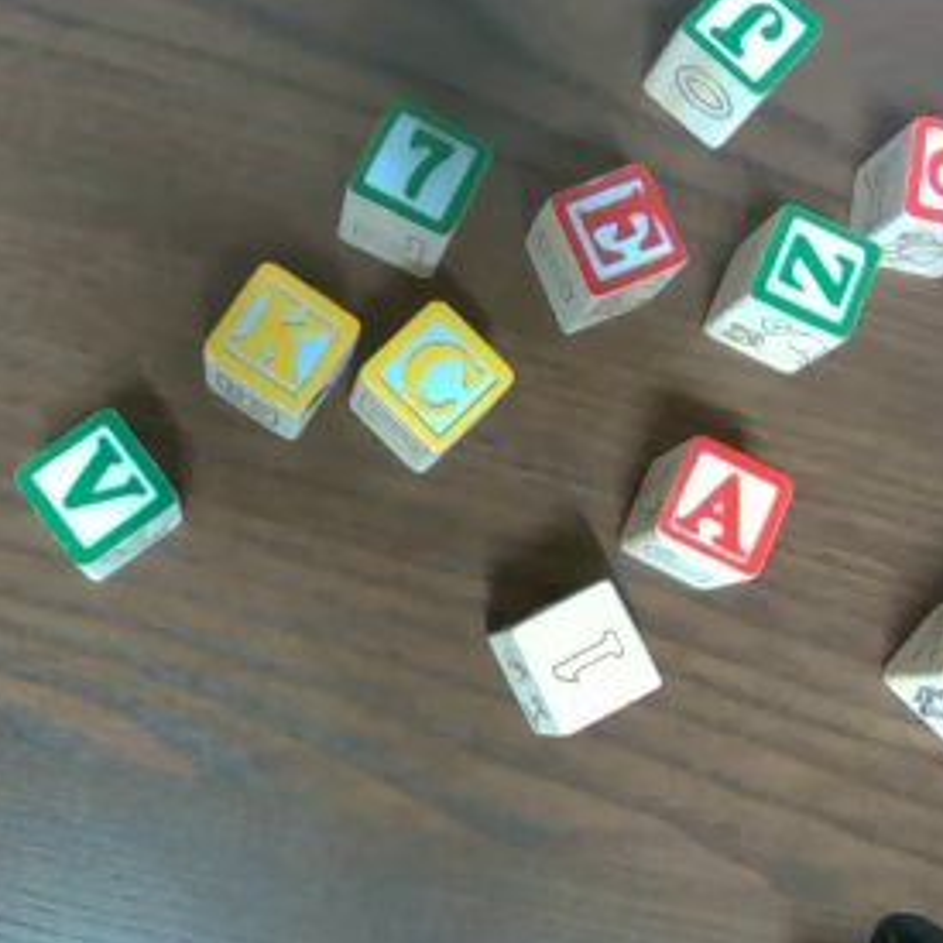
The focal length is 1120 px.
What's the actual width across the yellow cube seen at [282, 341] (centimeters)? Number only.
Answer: 3.2
